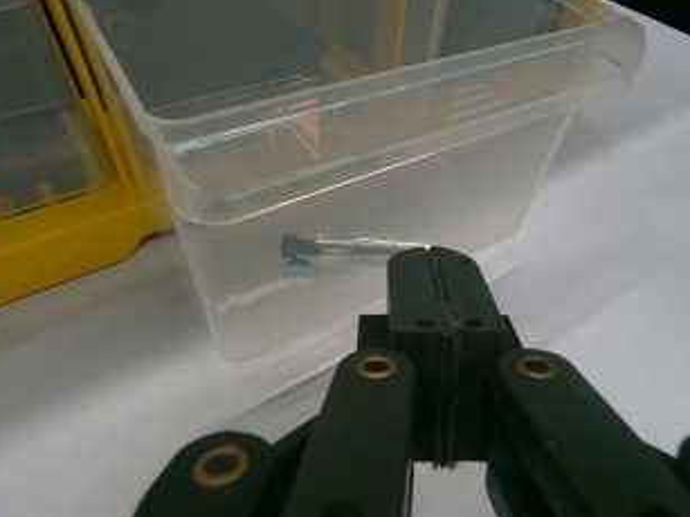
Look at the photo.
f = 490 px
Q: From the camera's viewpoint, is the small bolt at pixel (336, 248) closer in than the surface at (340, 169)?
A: No
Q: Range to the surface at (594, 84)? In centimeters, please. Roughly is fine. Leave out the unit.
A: 12
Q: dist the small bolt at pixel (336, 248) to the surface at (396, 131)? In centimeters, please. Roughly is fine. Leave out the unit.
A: 4
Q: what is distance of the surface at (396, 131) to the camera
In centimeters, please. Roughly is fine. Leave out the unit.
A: 9
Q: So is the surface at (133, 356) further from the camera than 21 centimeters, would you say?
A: No
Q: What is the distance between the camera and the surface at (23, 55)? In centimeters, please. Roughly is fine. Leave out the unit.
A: 15
